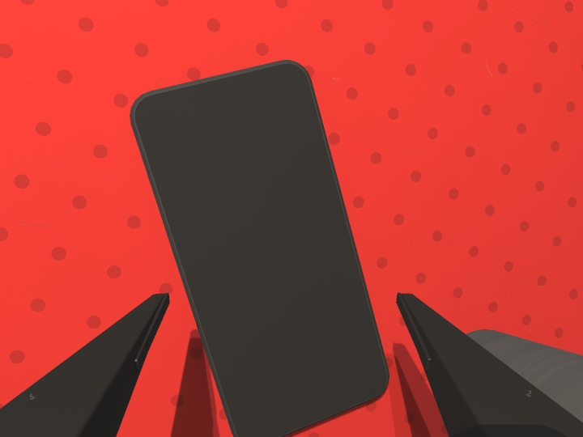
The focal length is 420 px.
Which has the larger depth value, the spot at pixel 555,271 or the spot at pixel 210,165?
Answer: spot at pixel 555,271
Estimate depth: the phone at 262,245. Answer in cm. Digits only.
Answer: 17.4
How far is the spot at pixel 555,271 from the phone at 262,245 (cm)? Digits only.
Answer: 15.4
